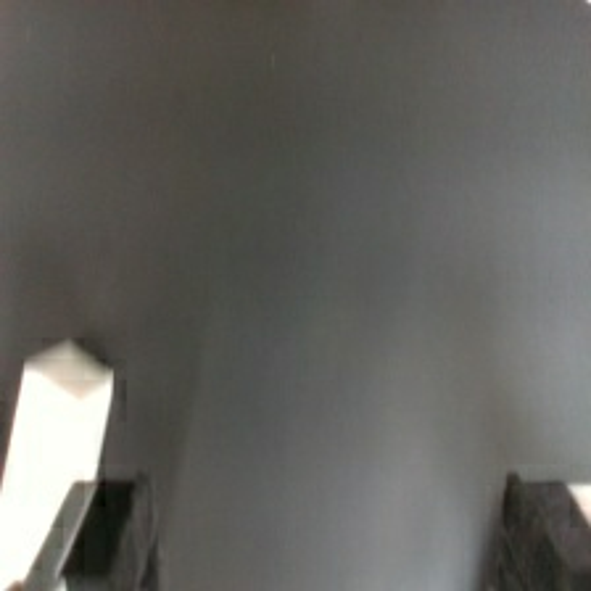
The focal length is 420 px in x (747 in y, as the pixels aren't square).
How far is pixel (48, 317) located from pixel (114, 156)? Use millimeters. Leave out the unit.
47
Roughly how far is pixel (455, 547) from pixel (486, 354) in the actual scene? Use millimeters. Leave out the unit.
49
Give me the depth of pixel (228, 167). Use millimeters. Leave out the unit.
173
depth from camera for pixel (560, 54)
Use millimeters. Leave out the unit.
175
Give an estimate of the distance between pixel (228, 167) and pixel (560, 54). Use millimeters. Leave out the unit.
142
